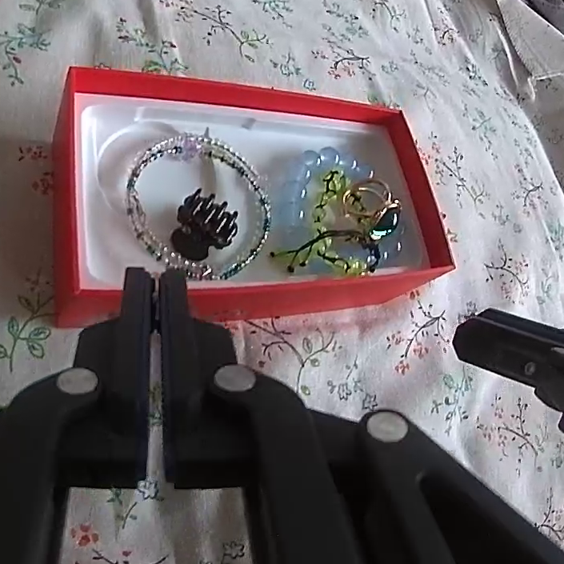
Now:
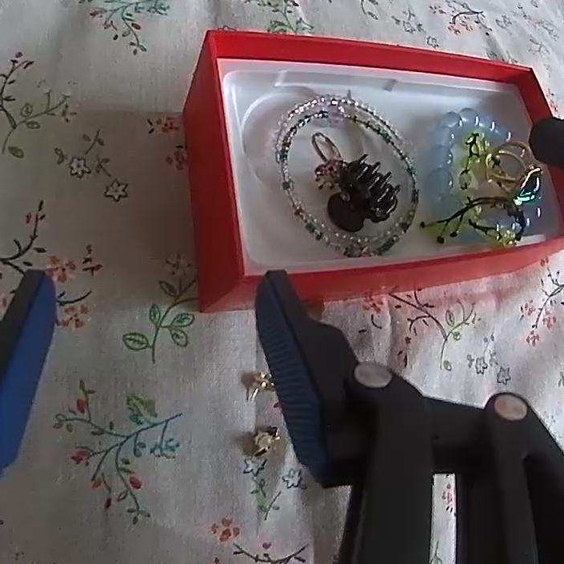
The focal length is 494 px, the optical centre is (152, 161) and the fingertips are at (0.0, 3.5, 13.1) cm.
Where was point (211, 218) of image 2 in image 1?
[61, 240]
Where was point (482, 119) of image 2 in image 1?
[342, 158]
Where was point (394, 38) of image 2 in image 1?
[269, 80]
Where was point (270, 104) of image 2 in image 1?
[128, 138]
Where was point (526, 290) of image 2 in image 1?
[393, 321]
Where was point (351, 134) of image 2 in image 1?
[203, 168]
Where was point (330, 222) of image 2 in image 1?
[172, 247]
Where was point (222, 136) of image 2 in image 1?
[72, 165]
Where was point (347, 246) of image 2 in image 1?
[188, 269]
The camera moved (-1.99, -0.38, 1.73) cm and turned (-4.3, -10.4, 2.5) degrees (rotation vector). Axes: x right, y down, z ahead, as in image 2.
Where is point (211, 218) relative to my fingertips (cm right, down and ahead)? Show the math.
Same point in image 1: (61, 240)
Lens distortion: small
Corrected for the turn = (61, 240) rotated by (4.3, 10.4, -2.5) degrees = (155, 203)
Disparity in x = 155 - 211 = -56 px
Pixels from centre = 155 - 152 = 3 px
Depth = (focal length * move right - pixels from centre * move ahead) / disparity = (494 * (-1.99) - 3 * 1.73) / (-56) = (-983.06 - 5.19) / (-56) = -988.25 / (-56) = 17.6 cm
Right of the camera = (x - centre x) * depth / focal length = (211 - 152) * 17.6 / 494 = 2.1 cm
Down from the camera = (y - centre y) * depth / focal length = (218 - 161) * 17.6 / 494 = 2.0 cm
From the fingertips = (right, down, depth) - fingertips = (2.1, 2.0, 17.6) - (0.0, 3.5, 13.1) = (2.1, -1.5, 4.5) cm
If I closed now, would that point be between the fingertips? no
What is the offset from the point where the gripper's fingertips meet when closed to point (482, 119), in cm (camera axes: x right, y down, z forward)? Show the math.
Same point in image 1: (342, 158)
Lens distortion: too large to triangulate
Depth by eye ≈ 19.1 cm
Right of the camera ≈ 15.3 cm
Down from the camera ≈ -1.9 cm
From the fingertips = (right, down, depth) - fingertips = (15.3, -1.9, 19.1) - (0.0, 3.5, 13.1) = (15.3, -5.4, 6.0) cm
If I closed now, would that point be between the fingertips? no
